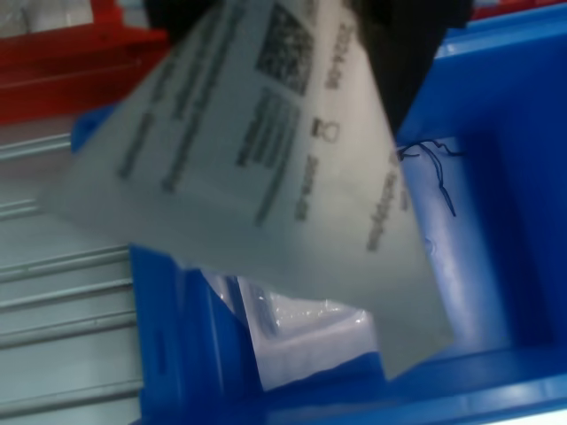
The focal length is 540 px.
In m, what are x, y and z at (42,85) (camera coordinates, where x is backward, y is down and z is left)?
(-0.318, -0.071, 0.141)

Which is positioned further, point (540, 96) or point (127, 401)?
point (127, 401)

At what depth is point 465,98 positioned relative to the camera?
0.916ft

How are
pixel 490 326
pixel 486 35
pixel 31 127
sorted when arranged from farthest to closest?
pixel 31 127
pixel 490 326
pixel 486 35

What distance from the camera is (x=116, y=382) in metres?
0.319

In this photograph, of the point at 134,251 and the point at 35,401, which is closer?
the point at 134,251

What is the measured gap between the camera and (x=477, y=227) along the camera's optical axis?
1.058ft

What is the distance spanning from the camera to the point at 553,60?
245 millimetres

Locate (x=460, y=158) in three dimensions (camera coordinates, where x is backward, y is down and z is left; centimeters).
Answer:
(-33.2, -2.9, -10.8)

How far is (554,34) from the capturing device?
226 mm

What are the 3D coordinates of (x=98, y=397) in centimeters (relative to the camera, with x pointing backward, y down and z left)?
(-31.8, 11.1, 10.8)

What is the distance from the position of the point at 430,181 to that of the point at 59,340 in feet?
0.799

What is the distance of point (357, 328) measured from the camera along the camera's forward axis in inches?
10.86

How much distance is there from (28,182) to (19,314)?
8.3cm

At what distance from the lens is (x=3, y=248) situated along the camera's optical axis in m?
0.343

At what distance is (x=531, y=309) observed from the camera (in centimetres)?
30.9

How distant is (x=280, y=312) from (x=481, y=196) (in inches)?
5.75

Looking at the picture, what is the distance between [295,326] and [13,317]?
0.182 m

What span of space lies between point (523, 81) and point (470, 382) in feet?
0.480

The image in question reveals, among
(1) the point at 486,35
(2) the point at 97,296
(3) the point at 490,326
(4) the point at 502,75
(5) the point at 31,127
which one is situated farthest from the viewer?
(5) the point at 31,127

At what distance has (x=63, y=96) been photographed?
0.336 metres

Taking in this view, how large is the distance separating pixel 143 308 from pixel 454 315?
0.174 m

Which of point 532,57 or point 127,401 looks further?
point 127,401
